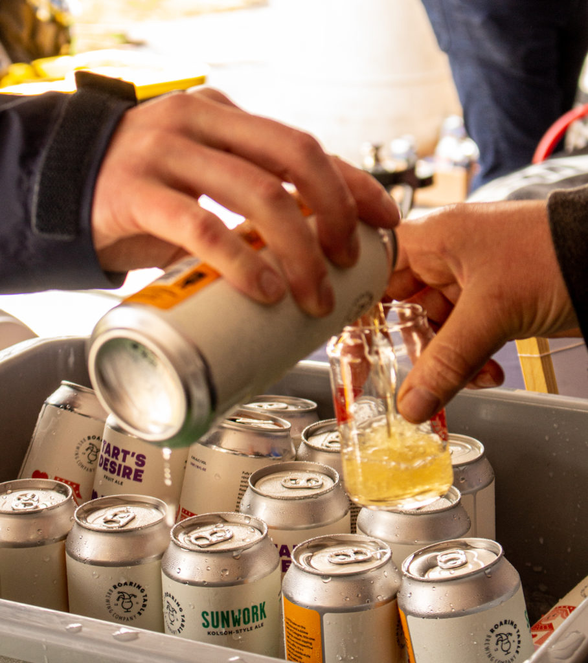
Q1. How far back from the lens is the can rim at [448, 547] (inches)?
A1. 27.6in

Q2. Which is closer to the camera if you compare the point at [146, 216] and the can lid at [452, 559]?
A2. the point at [146, 216]

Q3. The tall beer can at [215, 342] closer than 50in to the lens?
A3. yes

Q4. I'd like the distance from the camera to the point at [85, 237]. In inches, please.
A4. 23.8in

